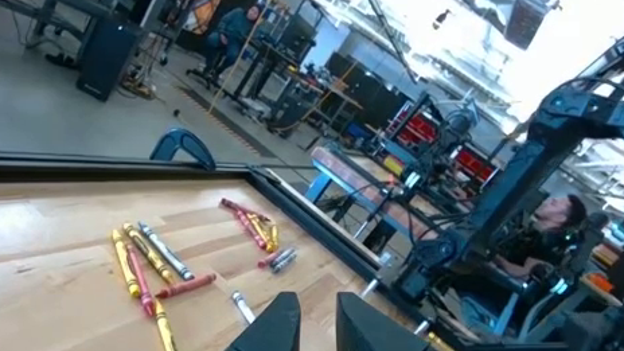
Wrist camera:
Sideways direction to move the gripper toward the grey crayon @ column 148, row 233?

left

State which way the yellow crayon @ column 114, row 233 must move sideways for it to be horizontally centred in the photo.

right

